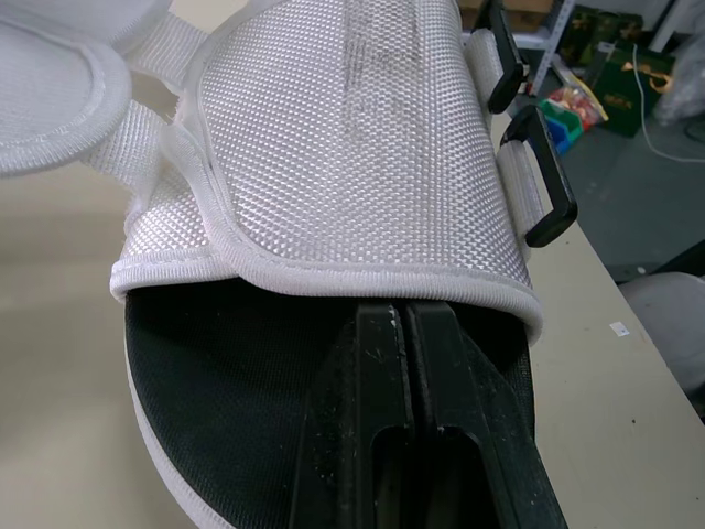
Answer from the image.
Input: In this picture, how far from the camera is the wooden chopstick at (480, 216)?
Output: not visible
